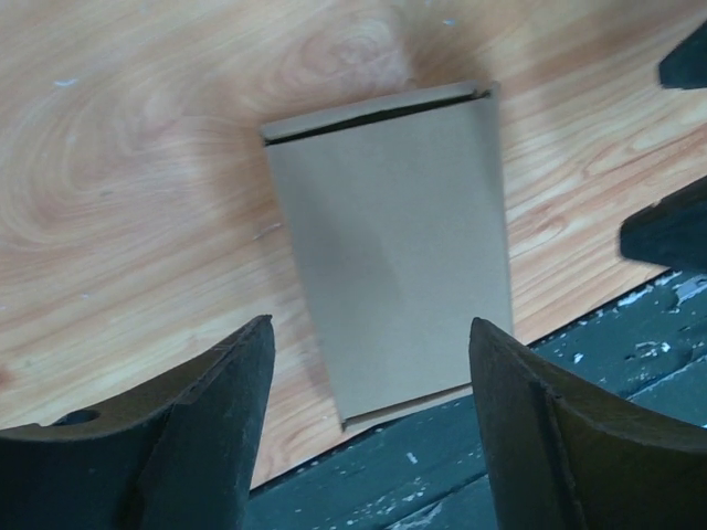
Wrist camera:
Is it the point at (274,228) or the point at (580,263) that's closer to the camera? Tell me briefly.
It looks like the point at (274,228) is nearer.
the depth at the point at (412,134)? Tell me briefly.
Depth: 17.1cm.
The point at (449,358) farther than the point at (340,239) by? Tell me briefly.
I'd say 2.8cm.
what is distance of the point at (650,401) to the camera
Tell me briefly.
The point at (650,401) sits about 27.2cm away.
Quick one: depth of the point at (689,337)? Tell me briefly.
Around 26.5cm.
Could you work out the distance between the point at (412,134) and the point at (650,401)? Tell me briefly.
That's roughly 22.4cm.
